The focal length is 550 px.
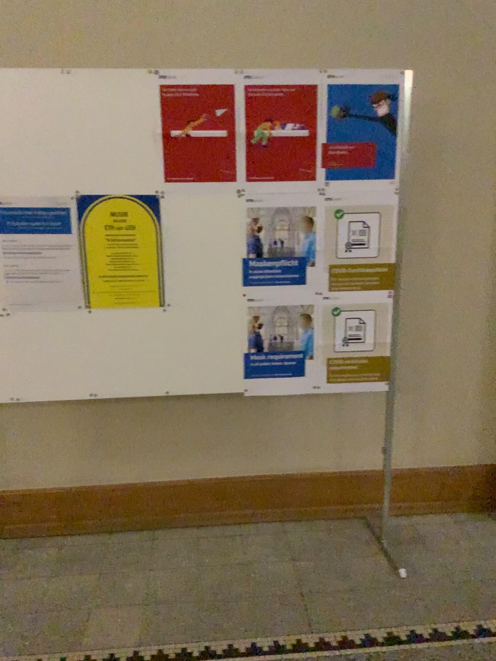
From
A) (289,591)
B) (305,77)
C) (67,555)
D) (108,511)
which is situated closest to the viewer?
(305,77)

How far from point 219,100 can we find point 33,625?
6.54ft

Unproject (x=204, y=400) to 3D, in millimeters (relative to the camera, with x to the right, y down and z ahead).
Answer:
(-195, 350, 2484)

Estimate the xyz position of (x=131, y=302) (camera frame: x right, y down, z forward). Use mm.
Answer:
(-437, -80, 2074)

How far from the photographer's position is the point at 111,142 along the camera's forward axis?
1.94 metres

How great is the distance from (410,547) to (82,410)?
1558 mm

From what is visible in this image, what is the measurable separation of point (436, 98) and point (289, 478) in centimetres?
180

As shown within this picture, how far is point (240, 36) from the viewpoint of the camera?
217cm

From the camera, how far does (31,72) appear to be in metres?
1.88

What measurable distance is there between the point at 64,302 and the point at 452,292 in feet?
5.44

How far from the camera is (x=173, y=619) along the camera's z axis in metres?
1.98

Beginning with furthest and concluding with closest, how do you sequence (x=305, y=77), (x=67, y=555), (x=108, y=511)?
1. (x=108, y=511)
2. (x=67, y=555)
3. (x=305, y=77)

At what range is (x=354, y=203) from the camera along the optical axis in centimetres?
206

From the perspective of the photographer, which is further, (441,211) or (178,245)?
(441,211)

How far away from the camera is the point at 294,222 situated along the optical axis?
2059 millimetres

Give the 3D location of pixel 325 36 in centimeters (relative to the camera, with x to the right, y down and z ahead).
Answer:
(31, -115, 219)

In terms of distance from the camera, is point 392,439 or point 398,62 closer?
point 398,62

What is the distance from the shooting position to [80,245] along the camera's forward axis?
201cm

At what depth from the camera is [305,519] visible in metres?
2.58

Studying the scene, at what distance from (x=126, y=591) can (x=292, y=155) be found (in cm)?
178

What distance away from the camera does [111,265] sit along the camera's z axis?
6.68 feet

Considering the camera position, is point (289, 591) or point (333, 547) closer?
point (289, 591)

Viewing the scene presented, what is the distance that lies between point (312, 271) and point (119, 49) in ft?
3.76
